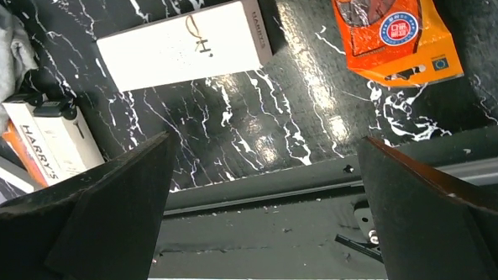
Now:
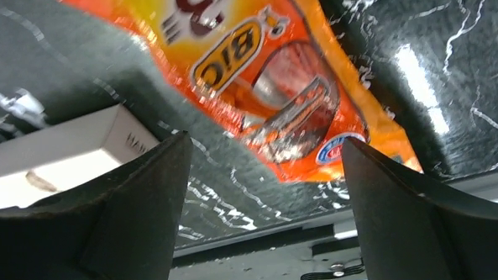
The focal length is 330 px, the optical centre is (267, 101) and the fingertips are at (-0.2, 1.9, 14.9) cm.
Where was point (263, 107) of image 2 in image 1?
out of view
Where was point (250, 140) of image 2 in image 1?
out of view
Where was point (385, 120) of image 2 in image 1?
[436, 15]
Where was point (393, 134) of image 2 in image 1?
[442, 33]
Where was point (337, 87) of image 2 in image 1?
out of view
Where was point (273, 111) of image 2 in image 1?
out of view
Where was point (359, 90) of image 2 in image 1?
out of view
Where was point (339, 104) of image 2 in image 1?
out of view
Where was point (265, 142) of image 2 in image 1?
out of view
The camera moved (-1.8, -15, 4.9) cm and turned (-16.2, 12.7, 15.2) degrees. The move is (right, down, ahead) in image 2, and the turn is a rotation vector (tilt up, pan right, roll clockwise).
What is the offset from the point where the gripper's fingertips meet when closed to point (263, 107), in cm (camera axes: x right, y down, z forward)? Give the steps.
In image 1: out of view, so can't triangulate
Depth by eye ≈ 13.1 cm
Right of the camera = (x - centre x) * depth / focal length = (263 - 267) * 13.1 / 330 = -0.2 cm
Down from the camera = (y - centre y) * depth / focal length = (107 - 101) * 13.1 / 330 = 0.2 cm
From the fingertips = (right, down, depth) - fingertips = (-0.2, 0.2, 13.1) - (-0.2, 1.9, 14.9) = (0.0, -1.7, -1.8) cm
Between the fingers? no
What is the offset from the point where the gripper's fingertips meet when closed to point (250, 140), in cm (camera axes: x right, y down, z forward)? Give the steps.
In image 1: out of view, so can't triangulate
Depth by eye ≈ 14.1 cm
Right of the camera = (x - centre x) * depth / focal length = (250 - 267) * 14.1 / 330 = -0.7 cm
Down from the camera = (y - centre y) * depth / focal length = (140 - 101) * 14.1 / 330 = 1.7 cm
From the fingertips = (right, down, depth) - fingertips = (-0.7, 1.7, 14.1) - (-0.2, 1.9, 14.9) = (-0.5, -0.2, -0.8) cm
Between the fingers? yes
